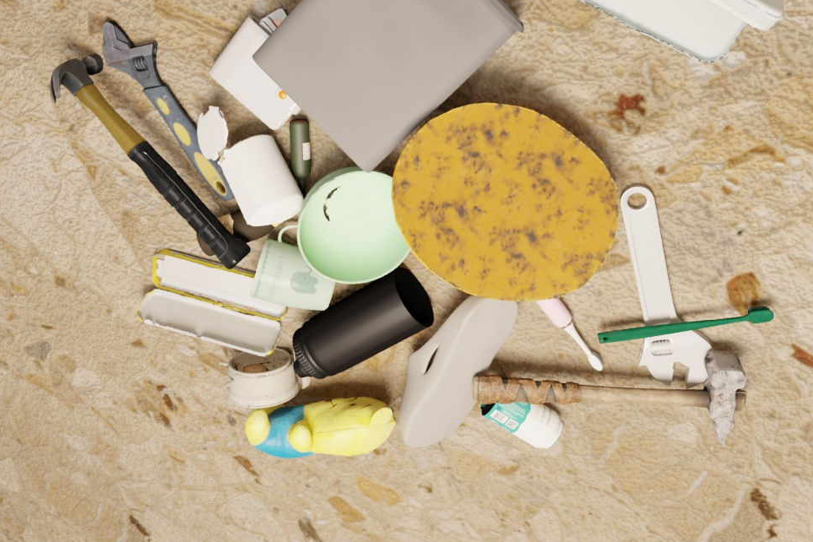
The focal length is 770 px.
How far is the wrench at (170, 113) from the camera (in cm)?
100.9
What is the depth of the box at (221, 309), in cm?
110.2
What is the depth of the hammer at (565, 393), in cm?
96.3
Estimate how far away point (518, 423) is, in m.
1.011
